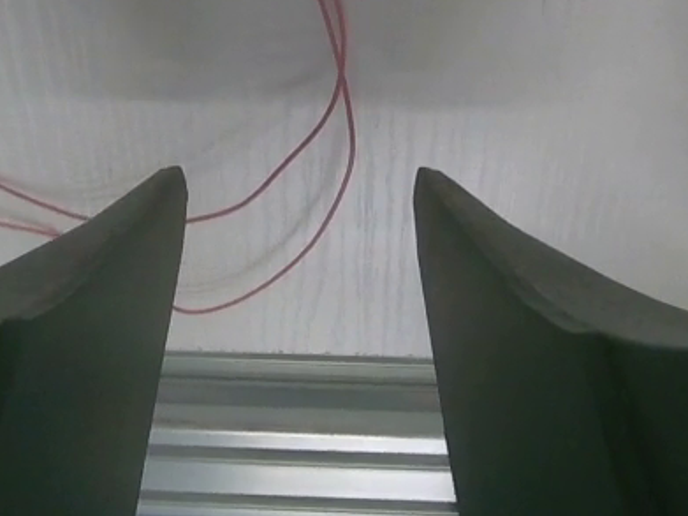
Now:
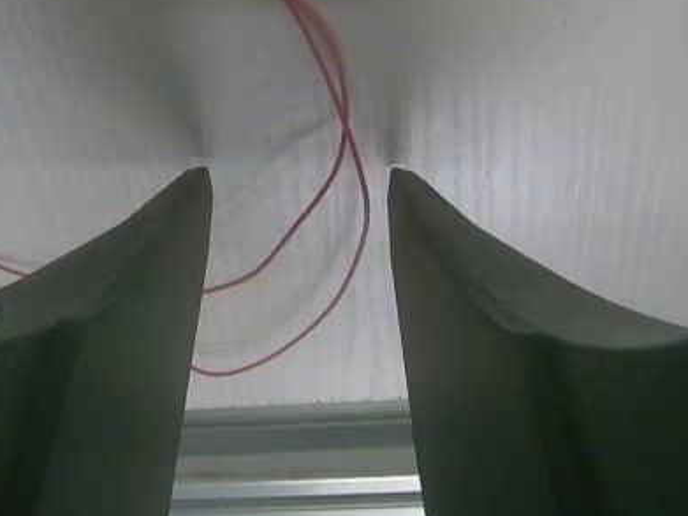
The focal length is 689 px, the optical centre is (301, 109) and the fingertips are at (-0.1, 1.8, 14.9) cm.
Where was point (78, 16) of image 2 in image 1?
out of view
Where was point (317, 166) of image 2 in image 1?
[308, 114]
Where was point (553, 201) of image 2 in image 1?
[517, 171]
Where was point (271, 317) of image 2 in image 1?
[247, 257]
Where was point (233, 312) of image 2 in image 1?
[212, 245]
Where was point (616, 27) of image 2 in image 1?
[588, 12]
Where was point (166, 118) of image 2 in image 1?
[171, 55]
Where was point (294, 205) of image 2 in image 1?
[281, 149]
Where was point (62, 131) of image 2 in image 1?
[75, 58]
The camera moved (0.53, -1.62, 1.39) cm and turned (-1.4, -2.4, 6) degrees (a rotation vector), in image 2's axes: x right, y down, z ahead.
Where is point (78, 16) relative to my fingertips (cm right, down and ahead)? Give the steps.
In image 1: out of view, so can't triangulate
Estimated depth ~ 13.8 cm
Right of the camera = (x - centre x) * depth / focal length = (78 - 301) * 13.8 / 689 = -4.5 cm
Down from the camera = (y - centre y) * depth / focal length = (16 - 109) * 13.8 / 689 = -1.9 cm
From the fingertips = (right, down, depth) - fingertips = (-4.5, -1.9, 13.8) - (-0.1, 1.8, 14.9) = (-4.4, -3.7, -1.1) cm
Between the fingers? no
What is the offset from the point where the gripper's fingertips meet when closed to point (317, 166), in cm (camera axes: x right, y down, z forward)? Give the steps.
In image 1: (308, 114)
Lens distortion: small
Without the rotation = (308, 114) rotated by (1.4, 2.4, -6) degrees = (336, 95)
Disparity in y = 95 - 166 = -71 px
Pixels from centre = 95 - 109 = -14 px
Depth = (focal length * move down - pixels from centre * move ahead) / disparity = (689 * (-1.62) - (-14) * 1.39) / (-71) = (-1116.18 - (-19.46)) / (-71) = -1096.72 / (-71) = 15.4 cm
Right of the camera = (x - centre x) * depth / focal length = (317 - 301) * 15.4 / 689 = 0.4 cm
Down from the camera = (y - centre y) * depth / focal length = (166 - 109) * 15.4 / 689 = 1.3 cm
From the fingertips = (right, down, depth) - fingertips = (0.4, 1.3, 15.4) - (-0.1, 1.8, 14.9) = (0.5, -0.5, 0.5) cm
Between the fingers? maybe
